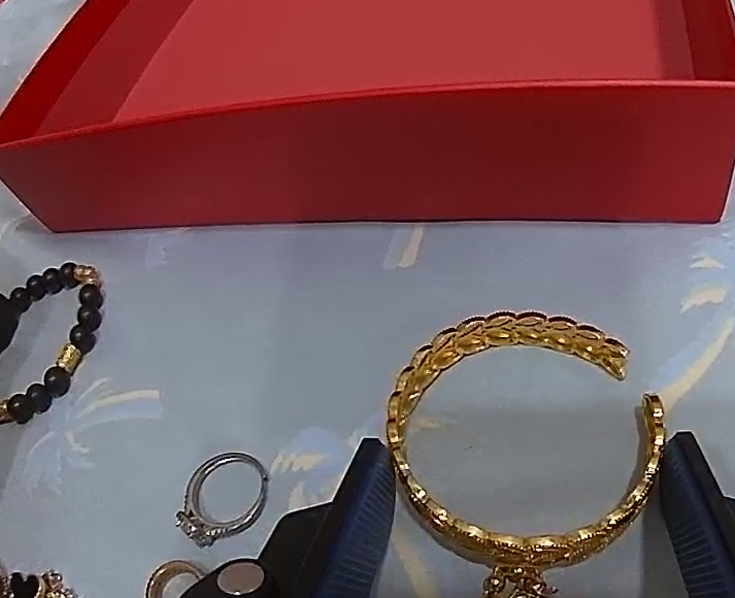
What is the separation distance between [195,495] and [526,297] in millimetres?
94

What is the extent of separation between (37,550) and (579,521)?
5.46 inches

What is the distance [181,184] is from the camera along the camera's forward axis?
0.183m

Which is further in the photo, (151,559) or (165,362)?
(165,362)

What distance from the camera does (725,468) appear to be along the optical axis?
0.112 m

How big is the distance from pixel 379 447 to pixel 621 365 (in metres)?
0.057

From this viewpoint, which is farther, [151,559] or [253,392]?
[253,392]

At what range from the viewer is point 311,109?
146 millimetres

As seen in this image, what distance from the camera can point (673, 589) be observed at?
101 mm

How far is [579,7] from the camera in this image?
0.687ft

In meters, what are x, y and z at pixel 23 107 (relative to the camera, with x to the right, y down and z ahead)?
(-0.138, -0.070, 0.214)

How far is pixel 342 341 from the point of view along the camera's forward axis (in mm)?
160

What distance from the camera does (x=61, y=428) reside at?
0.557 ft

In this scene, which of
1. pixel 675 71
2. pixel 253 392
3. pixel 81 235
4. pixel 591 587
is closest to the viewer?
pixel 591 587

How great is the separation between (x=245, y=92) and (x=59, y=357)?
0.399ft

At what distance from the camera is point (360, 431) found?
0.471 feet

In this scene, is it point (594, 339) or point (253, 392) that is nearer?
point (594, 339)

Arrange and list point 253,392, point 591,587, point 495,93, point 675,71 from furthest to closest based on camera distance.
point 675,71 → point 253,392 → point 495,93 → point 591,587

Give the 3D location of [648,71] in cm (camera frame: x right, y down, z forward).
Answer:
(8.8, -7.5, 18.3)

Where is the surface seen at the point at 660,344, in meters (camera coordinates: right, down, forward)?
(0.066, 0.011, 0.134)

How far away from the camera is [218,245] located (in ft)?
0.641

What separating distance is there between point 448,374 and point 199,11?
241mm

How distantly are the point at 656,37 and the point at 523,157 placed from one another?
9.5 centimetres
